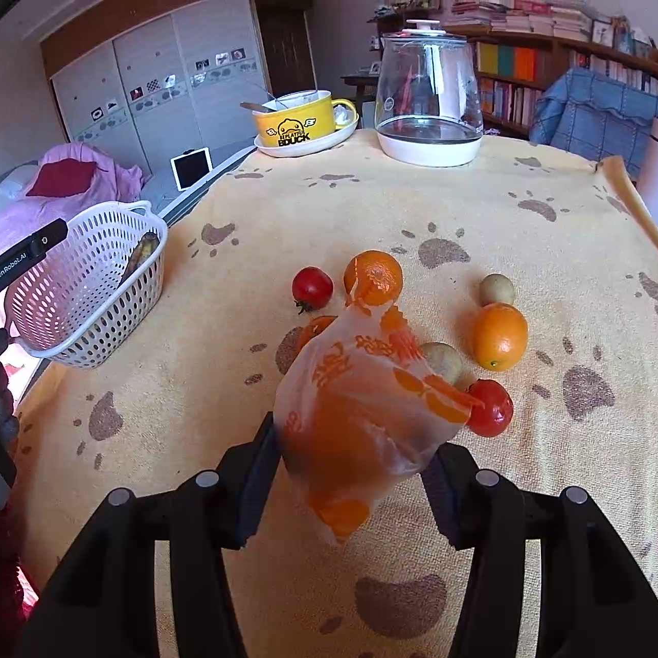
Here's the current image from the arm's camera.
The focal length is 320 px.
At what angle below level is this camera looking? about 49 degrees
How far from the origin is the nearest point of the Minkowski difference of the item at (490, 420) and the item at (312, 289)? about 11.3 centimeters
